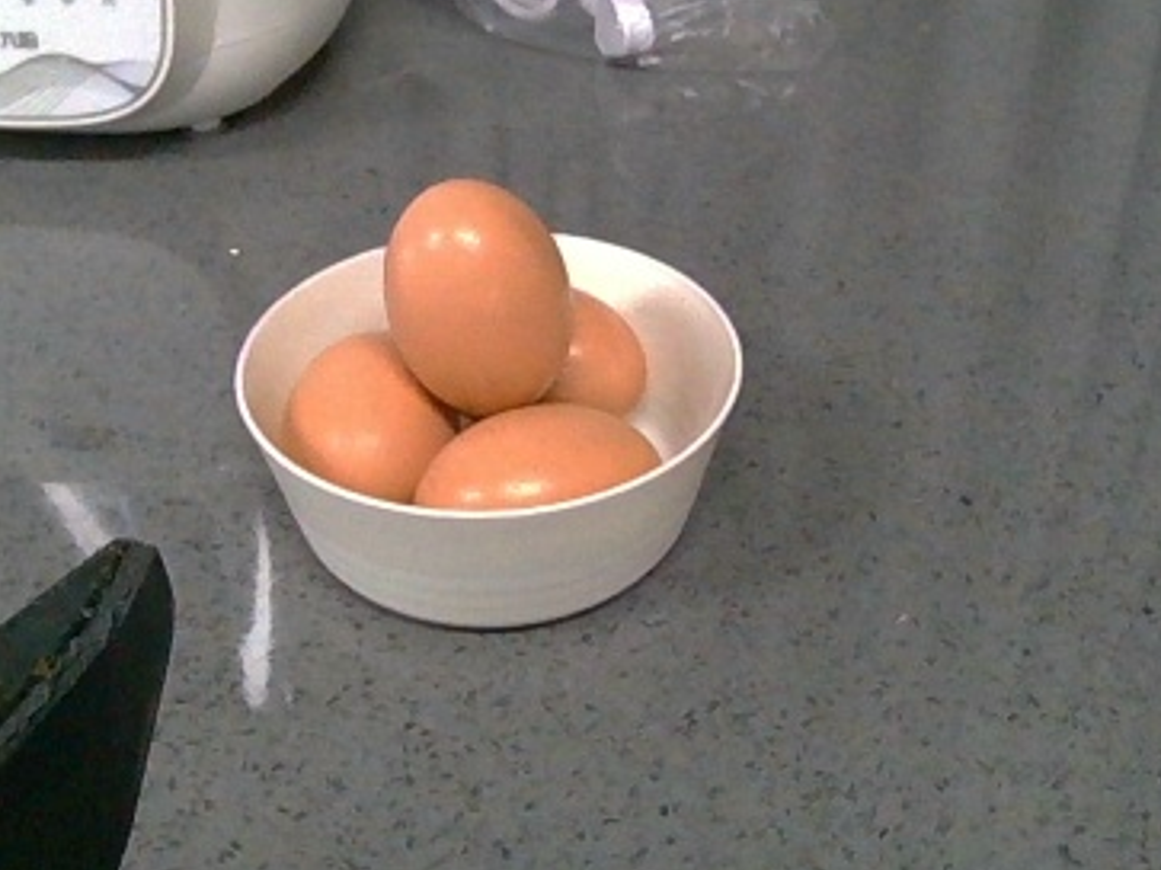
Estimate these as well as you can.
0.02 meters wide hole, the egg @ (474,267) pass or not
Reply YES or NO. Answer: NO
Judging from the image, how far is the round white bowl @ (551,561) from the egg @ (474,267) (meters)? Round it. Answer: Estimated: 0.07 meters.
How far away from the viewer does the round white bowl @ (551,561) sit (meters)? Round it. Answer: I'd say 0.27 meters.
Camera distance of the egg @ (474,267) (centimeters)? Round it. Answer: 28 centimeters, roughly.
